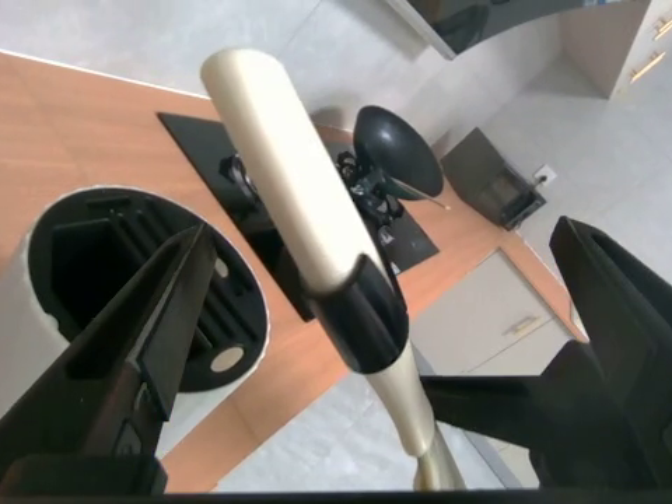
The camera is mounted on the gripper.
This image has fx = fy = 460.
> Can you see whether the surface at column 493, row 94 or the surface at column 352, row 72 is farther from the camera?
The surface at column 493, row 94
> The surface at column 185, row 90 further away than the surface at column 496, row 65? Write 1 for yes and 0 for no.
0
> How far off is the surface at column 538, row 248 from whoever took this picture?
200 centimetres
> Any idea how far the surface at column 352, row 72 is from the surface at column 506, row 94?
111 centimetres
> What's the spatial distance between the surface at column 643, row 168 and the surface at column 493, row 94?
70 centimetres
